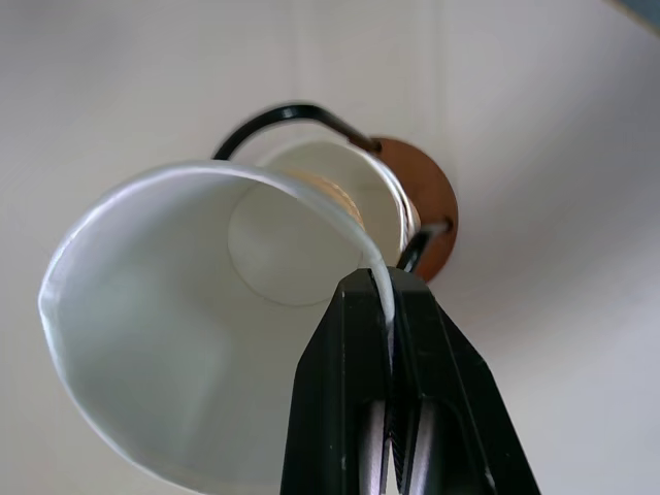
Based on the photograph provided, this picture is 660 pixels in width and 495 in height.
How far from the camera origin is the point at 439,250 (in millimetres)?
238

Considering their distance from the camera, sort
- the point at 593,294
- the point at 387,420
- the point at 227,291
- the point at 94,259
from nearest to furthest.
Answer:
the point at 387,420 → the point at 94,259 → the point at 227,291 → the point at 593,294

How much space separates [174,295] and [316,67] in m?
0.187

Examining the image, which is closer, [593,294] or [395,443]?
[395,443]

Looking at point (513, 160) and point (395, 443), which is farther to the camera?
point (513, 160)

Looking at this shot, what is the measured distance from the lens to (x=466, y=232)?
0.243 meters

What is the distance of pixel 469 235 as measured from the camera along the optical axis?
0.796ft

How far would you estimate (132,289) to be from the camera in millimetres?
104

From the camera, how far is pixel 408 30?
9.31 inches

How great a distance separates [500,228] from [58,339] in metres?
0.222

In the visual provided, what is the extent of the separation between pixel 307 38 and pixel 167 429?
23.7cm

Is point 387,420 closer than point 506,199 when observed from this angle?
Yes

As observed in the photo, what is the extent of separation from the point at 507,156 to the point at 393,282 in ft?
0.613

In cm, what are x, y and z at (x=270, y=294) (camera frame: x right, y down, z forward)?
(-2.3, 1.8, 16.0)

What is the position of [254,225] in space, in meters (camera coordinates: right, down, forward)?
(-0.028, -0.009, 0.153)

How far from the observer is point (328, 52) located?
0.823 ft

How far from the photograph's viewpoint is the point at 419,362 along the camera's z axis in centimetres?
6.3

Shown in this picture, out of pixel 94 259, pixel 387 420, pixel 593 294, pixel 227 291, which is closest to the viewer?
pixel 387 420

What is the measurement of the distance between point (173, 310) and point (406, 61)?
198 millimetres

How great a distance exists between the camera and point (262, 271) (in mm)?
158

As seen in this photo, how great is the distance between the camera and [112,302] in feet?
0.319

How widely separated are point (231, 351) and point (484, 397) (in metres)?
0.090

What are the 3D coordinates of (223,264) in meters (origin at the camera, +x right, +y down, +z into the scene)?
(-0.040, 0.006, 0.153)
